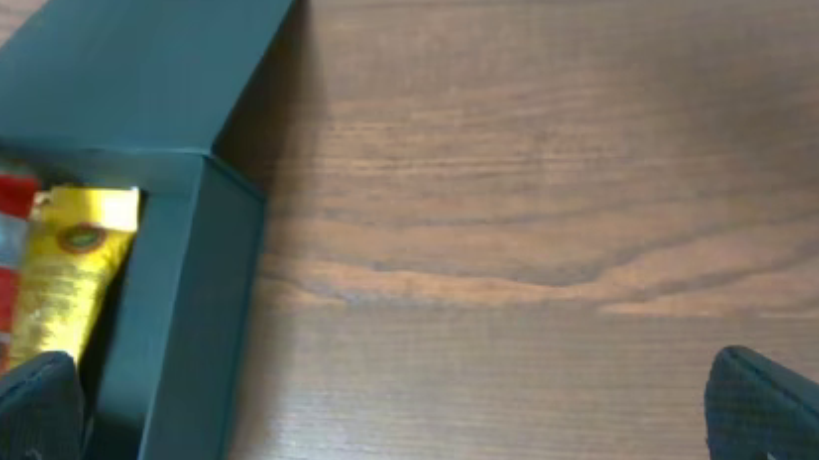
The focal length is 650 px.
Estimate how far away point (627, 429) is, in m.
0.32
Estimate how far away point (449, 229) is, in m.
0.37
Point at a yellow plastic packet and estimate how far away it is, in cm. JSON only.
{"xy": [84, 225], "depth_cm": 40.0}
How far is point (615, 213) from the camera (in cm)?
35.4
